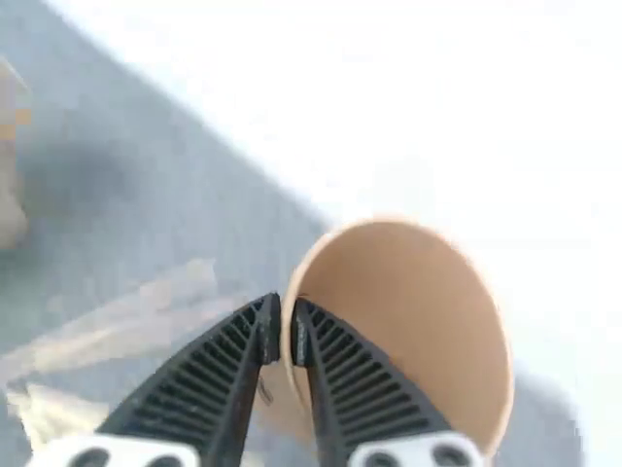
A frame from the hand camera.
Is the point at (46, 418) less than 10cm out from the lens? No.
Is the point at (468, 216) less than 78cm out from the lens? Yes.
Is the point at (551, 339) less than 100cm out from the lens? Yes.
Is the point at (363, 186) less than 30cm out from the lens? No.
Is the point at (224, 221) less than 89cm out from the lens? Yes.
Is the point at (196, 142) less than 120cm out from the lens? Yes.
